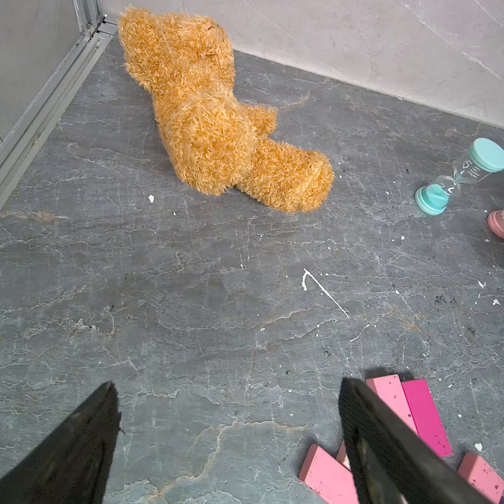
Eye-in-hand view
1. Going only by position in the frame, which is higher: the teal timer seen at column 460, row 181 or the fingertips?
the teal timer seen at column 460, row 181
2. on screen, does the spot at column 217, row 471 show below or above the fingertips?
below
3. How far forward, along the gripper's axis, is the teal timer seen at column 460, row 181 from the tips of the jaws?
29.0 cm
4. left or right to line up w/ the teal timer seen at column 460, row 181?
right
